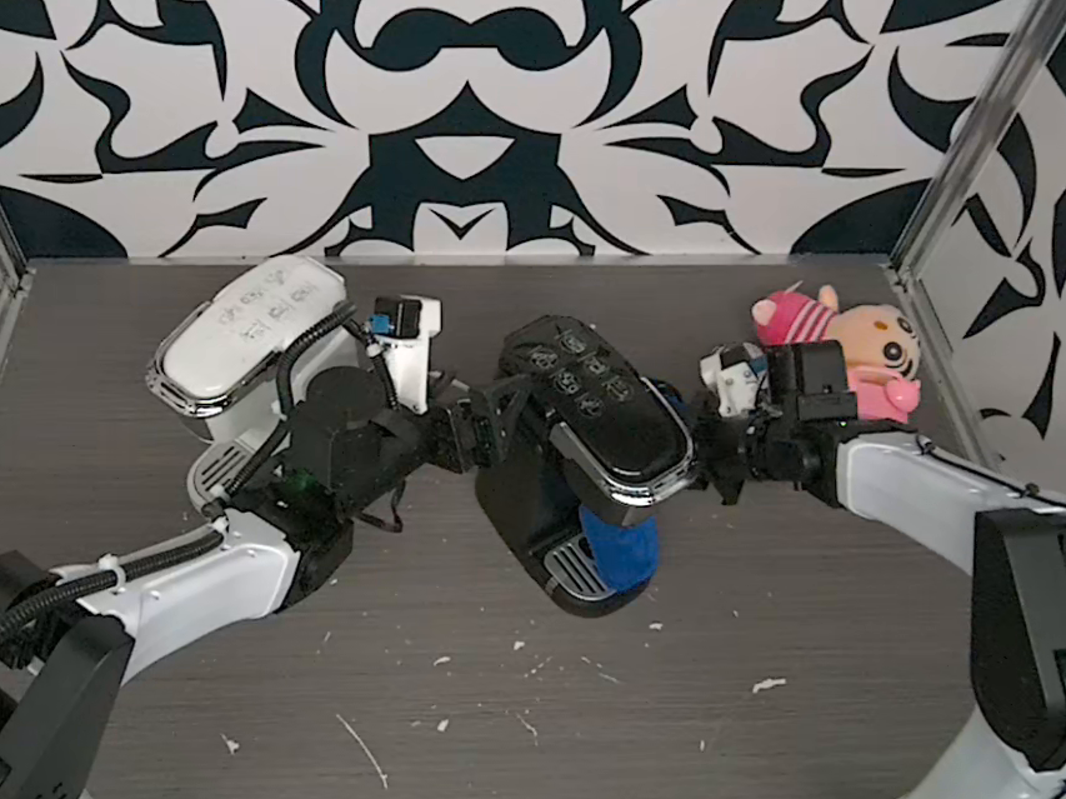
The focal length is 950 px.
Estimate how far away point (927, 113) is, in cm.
109.8
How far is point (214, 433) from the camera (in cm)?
85.3
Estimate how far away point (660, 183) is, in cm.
117.4
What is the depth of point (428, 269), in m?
1.242
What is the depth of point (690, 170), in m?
1.160
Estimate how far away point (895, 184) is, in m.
1.184
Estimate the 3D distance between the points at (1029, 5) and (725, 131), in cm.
32.1
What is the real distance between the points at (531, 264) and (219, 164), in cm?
42.3
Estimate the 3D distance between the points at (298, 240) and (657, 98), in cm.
48.2
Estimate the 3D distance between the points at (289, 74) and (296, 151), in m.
0.109
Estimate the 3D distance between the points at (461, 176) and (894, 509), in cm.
67.1
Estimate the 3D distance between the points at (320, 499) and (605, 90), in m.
0.637
